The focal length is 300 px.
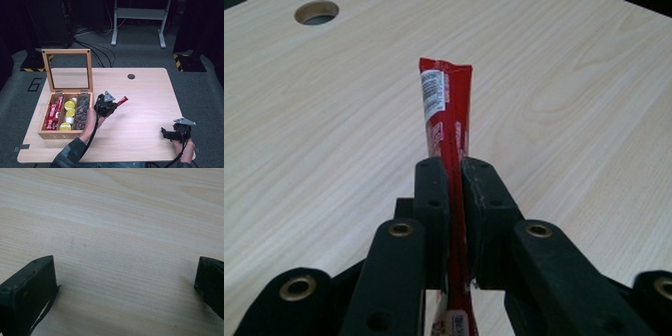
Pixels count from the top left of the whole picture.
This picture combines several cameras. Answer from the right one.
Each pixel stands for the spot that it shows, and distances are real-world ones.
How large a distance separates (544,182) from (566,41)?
0.173 metres

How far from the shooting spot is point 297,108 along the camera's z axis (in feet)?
0.828

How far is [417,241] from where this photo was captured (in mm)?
67

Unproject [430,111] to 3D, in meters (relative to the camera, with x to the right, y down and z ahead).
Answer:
(-0.008, -0.024, 0.127)

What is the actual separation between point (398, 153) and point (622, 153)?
171mm

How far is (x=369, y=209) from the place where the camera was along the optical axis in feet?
0.673

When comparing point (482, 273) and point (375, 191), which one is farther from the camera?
point (375, 191)

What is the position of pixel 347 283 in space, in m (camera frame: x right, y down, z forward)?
(-0.022, 0.026, 0.066)

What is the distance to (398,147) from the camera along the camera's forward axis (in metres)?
0.234

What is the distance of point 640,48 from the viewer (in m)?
0.312

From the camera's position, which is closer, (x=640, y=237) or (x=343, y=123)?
(x=640, y=237)

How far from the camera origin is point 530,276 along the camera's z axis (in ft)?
0.210

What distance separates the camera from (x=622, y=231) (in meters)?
0.206

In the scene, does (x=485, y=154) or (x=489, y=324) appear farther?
(x=485, y=154)

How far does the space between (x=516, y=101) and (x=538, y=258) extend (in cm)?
21.9

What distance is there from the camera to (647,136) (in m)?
0.251

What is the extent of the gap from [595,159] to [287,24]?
1.091ft

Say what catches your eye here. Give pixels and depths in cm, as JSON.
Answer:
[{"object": "red stick sachet", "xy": [445, 111], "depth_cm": 12.4}]
